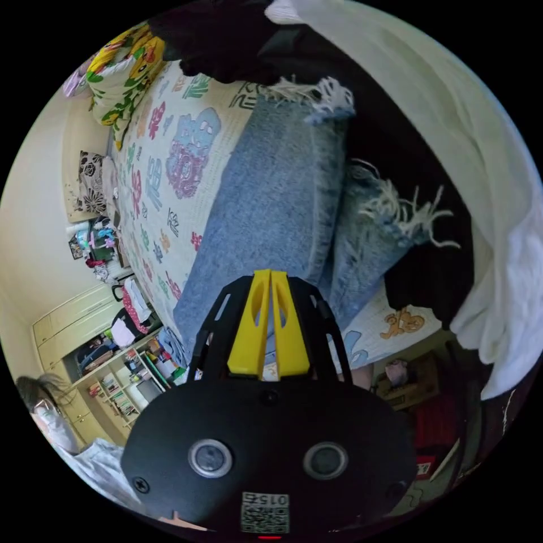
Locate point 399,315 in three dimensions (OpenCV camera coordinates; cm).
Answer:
(13.1, 4.2, 13.2)

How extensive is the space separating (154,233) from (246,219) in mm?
353

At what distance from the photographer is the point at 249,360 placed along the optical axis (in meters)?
0.062

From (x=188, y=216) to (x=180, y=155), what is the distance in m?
0.113

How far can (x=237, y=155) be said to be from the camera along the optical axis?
15.2 cm

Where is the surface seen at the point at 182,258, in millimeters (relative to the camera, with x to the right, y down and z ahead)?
(-194, -36, 309)

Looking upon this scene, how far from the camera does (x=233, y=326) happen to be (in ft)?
0.247

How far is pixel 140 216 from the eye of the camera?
40.3cm

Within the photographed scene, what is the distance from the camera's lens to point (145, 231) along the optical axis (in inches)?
16.25

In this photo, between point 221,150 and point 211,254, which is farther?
point 211,254

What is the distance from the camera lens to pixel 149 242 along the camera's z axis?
41.5 cm

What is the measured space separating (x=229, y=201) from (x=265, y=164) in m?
0.066

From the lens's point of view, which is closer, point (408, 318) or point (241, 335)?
point (241, 335)

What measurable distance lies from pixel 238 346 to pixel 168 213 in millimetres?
340

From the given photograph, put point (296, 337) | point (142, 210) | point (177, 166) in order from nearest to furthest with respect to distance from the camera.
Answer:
point (296, 337) < point (177, 166) < point (142, 210)

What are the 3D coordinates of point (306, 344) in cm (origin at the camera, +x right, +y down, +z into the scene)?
(1.5, 3.2, 6.8)

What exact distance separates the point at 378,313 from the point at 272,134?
0.690ft

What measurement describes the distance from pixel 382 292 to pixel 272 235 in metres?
0.126

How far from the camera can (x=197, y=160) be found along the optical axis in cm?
18.9

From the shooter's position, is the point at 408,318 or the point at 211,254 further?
the point at 211,254

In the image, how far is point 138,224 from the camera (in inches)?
17.53

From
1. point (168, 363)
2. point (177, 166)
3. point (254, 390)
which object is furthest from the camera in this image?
point (168, 363)

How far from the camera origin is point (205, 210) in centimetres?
21.5
